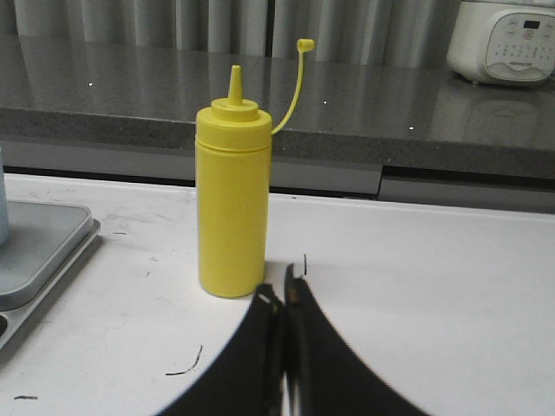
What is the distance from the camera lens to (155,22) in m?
1.13

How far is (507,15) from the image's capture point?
85.0cm

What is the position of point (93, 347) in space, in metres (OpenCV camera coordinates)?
(-0.141, 0.116, 0.334)

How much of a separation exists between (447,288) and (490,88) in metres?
0.66

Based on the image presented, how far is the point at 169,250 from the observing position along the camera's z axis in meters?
0.46

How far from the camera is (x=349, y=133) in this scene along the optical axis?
0.56m

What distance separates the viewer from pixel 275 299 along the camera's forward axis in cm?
10.2

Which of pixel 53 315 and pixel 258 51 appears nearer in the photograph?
pixel 53 315

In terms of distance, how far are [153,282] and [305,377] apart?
14.28 inches

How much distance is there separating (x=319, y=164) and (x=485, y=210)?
23.8cm

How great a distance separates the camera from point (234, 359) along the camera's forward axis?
7.6cm

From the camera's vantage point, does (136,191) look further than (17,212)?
Yes

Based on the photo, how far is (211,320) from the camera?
0.37 meters

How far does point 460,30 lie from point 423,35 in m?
0.15

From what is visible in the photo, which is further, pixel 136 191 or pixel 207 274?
pixel 136 191

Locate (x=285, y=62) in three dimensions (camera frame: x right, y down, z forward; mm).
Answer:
(27, -338, 1070)

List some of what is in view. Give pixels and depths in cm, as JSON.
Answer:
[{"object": "white rice cooker", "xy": [507, 39], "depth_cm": 87.0}, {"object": "bottle", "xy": [232, 204], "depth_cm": 34.9}]

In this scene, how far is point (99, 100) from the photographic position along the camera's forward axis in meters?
0.63
